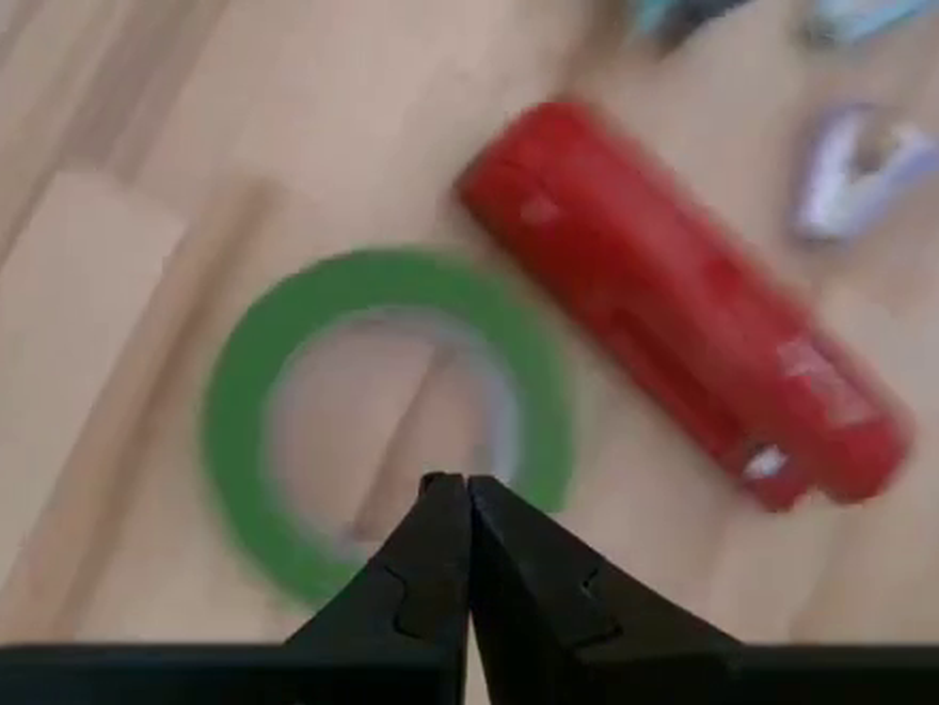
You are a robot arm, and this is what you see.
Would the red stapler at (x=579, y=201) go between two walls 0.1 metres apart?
yes

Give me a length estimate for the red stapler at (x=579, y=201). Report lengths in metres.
0.164 metres

